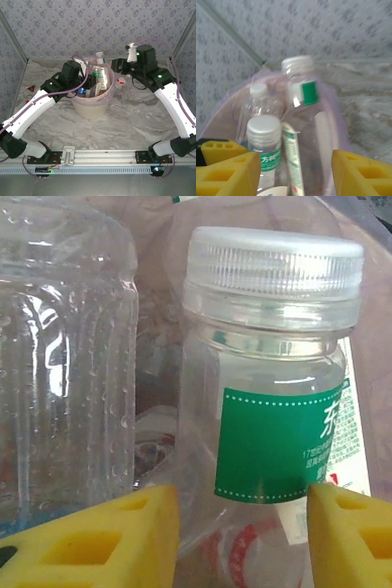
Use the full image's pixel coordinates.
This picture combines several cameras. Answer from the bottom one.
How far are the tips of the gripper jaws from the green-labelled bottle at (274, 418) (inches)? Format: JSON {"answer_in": 0.9}
